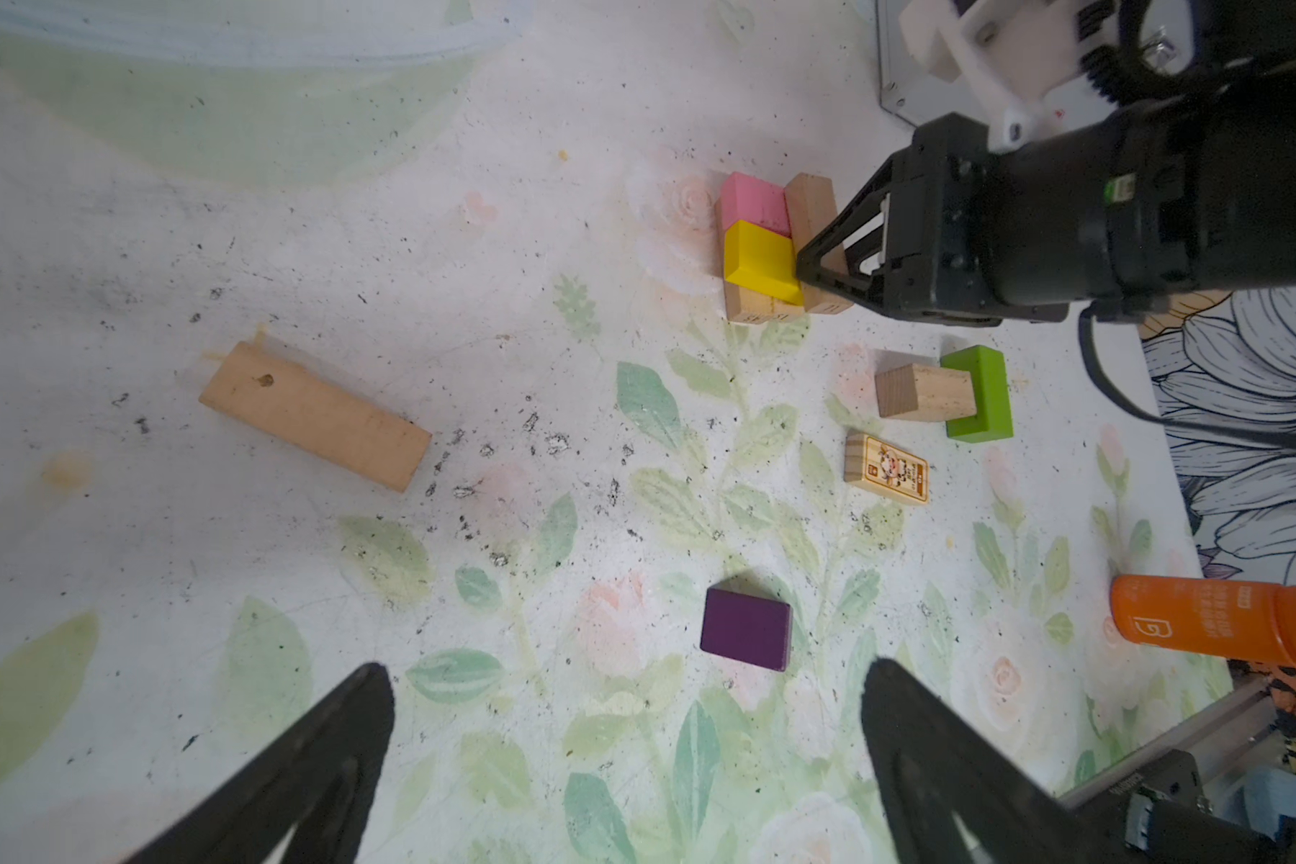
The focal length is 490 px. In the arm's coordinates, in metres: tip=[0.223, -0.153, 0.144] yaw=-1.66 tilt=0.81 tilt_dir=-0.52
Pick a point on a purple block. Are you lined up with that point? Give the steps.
Purple block: at (746, 628)
Spot straight below the gripper: (501, 618)
Offset right in the picture ≈ 0.117 m
Offset up in the picture ≈ -0.009 m
Picture right, in the arm's axes = (cos(yaw), sin(yaw)) = (cos(-1.66), sin(-1.66)) = (-0.089, -0.996)
Picture up, in the arm's axes = (-sin(yaw), cos(yaw)) = (0.996, -0.089)
Move = offset right · picture right + offset up · picture up = 0.117 · (-0.089, -0.996) + (-0.009) · (0.996, -0.089) = (-0.019, -0.116) m
Goal = tip + move = (0.223, -0.153) + (-0.019, -0.116) = (0.204, -0.269) m
Length of the move = √((-0.019)² + (-0.116)²) = 0.118 m
Lined up (within 0.02 m)? 0.118 ≥ 0.02, so no
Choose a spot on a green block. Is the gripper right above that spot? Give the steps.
Green block: at (981, 361)
Spot straight below the gripper: (501, 618)
Offset right in the picture ≈ 0.322 m
Offset up in the picture ≈ 0.147 m
Picture right, in the arm's axes = (cos(yaw), sin(yaw)) = (cos(-1.66), sin(-1.66)) = (-0.089, -0.996)
Picture up, in the arm's axes = (-sin(yaw), cos(yaw)) = (0.996, -0.089)
Move = offset right · picture right + offset up · picture up = 0.322 · (-0.089, -0.996) + 0.147 · (0.996, -0.089) = (0.118, -0.334) m
Goal = tip + move = (0.223, -0.153) + (0.118, -0.334) = (0.341, -0.487) m
Length of the move = √(0.118² + (-0.334)²) = 0.354 m
Lined up (within 0.02 m)? 0.354 ≥ 0.02, so no
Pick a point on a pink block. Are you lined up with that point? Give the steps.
Pink block: at (751, 199)
Spot straight below the gripper: (501, 618)
Offset right in the picture ≈ 0.123 m
Offset up in the picture ≈ 0.211 m
Picture right, in the arm's axes = (cos(yaw), sin(yaw)) = (cos(-1.66), sin(-1.66)) = (-0.089, -0.996)
Picture up, in the arm's axes = (-sin(yaw), cos(yaw)) = (0.996, -0.089)
Move = offset right · picture right + offset up · picture up = 0.123 · (-0.089, -0.996) + 0.211 · (0.996, -0.089) = (0.199, -0.141) m
Goal = tip + move = (0.223, -0.153) + (0.199, -0.141) = (0.422, -0.294) m
Length of the move = √(0.199² + (-0.141)²) = 0.244 m
Lined up (within 0.02 m)? 0.244 ≥ 0.02, so no
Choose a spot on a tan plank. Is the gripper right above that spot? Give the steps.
Tan plank: at (261, 388)
Spot straight below the gripper: (501, 618)
Offset right in the picture ≈ -0.096 m
Offset up in the picture ≈ 0.082 m
Picture right, in the arm's axes = (cos(yaw), sin(yaw)) = (cos(-1.66), sin(-1.66)) = (-0.089, -0.996)
Picture up, in the arm's axes = (-sin(yaw), cos(yaw)) = (0.996, -0.089)
Move = offset right · picture right + offset up · picture up = -0.096 · (-0.089, -0.996) + 0.082 · (0.996, -0.089) = (0.090, 0.088) m
Goal = tip + move = (0.223, -0.153) + (0.090, 0.088) = (0.313, -0.065) m
Length of the move = √(0.090² + 0.088²) = 0.126 m
Lined up (within 0.02 m)? 0.126 ≥ 0.02, so no
